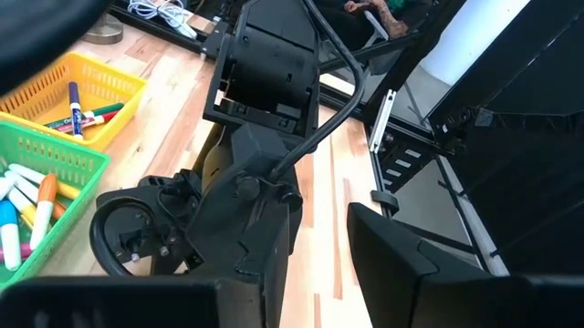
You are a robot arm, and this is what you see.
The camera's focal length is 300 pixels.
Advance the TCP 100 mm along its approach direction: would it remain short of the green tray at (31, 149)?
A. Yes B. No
A

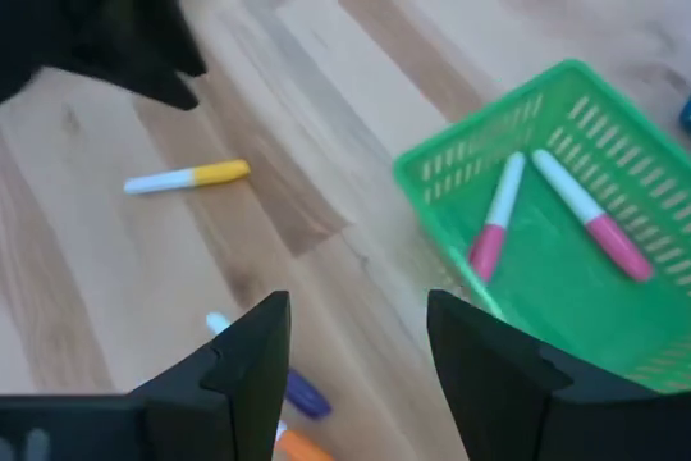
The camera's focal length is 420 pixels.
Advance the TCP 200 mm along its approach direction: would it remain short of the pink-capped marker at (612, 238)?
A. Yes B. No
B

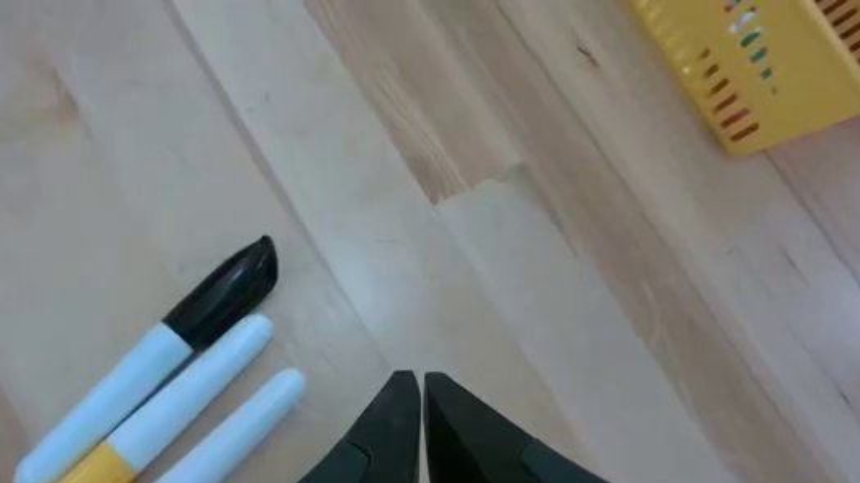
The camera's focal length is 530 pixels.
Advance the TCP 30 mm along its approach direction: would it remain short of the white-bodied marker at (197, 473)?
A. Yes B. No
B

